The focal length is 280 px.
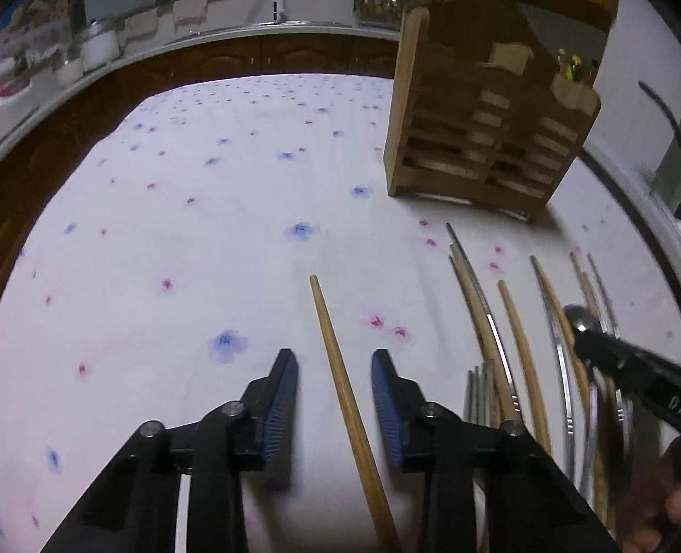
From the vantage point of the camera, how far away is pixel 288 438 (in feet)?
0.34

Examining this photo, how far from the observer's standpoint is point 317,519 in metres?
0.08

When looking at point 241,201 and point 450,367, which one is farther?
point 241,201

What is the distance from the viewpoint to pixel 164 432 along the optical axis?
0.07 metres

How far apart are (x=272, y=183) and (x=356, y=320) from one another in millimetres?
123

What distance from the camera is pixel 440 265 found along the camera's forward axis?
0.548ft

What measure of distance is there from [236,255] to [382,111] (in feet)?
0.89

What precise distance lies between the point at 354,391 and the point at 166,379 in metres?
0.09

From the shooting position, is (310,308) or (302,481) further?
(310,308)

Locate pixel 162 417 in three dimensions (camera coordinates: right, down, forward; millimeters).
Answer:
(-81, 64, 99)

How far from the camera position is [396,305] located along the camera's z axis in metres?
0.15

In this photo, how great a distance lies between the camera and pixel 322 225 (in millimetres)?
177

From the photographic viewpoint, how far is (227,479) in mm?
51

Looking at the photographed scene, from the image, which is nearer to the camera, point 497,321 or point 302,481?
point 302,481

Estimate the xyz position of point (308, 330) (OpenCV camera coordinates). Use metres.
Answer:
(-0.015, 0.026, 0.134)

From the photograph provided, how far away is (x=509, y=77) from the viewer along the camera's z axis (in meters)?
0.12

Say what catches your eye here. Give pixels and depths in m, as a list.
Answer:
- tablecloth [184,242]: 0.159 m

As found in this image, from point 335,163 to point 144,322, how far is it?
182 mm
